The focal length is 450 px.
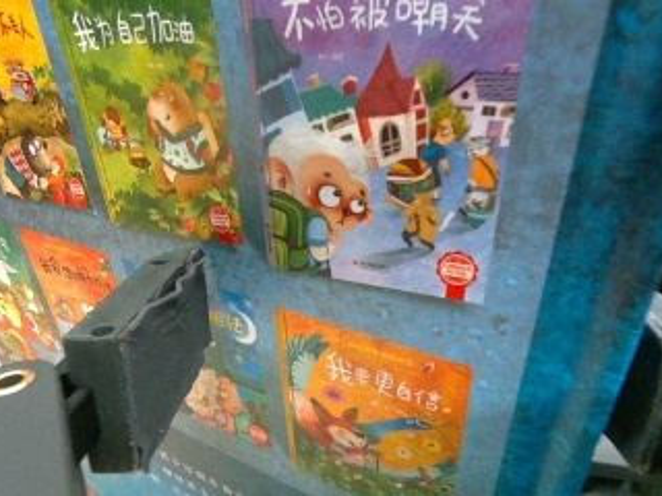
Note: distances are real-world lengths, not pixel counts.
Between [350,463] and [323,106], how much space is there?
0.247 ft

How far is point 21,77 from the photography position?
97 mm

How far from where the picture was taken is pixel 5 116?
0.367 ft

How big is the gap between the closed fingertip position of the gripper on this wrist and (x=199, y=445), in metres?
0.081

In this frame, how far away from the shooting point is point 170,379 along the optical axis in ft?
0.258

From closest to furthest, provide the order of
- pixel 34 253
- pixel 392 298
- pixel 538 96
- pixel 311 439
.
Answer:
1. pixel 538 96
2. pixel 392 298
3. pixel 311 439
4. pixel 34 253

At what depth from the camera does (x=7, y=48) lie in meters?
0.095

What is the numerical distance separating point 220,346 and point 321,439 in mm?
31

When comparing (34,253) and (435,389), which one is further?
(34,253)

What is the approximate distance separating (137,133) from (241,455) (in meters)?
0.092

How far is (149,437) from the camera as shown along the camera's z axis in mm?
73

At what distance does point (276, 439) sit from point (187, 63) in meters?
0.088

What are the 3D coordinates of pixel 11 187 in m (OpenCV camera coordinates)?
(-0.095, -0.018, 0.131)

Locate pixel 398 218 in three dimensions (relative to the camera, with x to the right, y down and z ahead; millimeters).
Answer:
(10, -5, 69)

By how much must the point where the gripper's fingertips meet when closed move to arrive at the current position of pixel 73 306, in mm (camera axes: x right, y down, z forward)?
(-96, 13, 37)

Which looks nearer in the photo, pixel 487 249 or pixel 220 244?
pixel 487 249

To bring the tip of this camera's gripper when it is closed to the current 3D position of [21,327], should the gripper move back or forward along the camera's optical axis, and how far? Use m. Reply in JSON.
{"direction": "forward", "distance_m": 0.065}

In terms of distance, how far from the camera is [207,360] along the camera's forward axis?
0.365 feet

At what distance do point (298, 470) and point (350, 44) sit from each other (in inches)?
3.88

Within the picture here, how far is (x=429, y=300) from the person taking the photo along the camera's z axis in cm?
7.3

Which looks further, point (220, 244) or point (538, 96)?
point (220, 244)

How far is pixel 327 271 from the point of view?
0.080 m

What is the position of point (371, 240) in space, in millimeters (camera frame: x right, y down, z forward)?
(7, -1, 73)

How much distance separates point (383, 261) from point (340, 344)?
21 millimetres

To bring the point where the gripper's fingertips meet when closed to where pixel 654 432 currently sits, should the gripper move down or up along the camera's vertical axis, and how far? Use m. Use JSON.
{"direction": "down", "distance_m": 0.022}

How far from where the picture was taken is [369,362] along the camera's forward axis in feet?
0.277

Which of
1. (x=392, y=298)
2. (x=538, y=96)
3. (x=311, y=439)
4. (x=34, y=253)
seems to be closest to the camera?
(x=538, y=96)
